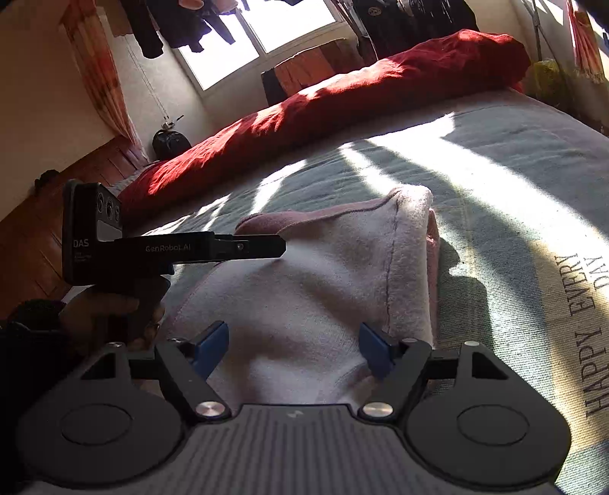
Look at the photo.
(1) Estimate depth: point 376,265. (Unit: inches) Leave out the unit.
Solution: 7.3
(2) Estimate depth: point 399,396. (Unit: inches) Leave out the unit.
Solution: 2.5
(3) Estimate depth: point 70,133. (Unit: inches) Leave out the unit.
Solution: 48.4
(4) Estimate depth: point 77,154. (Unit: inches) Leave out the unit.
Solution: 50.4
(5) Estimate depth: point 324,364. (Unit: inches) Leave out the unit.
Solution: 5.6
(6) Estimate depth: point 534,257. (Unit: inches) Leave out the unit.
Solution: 6.5
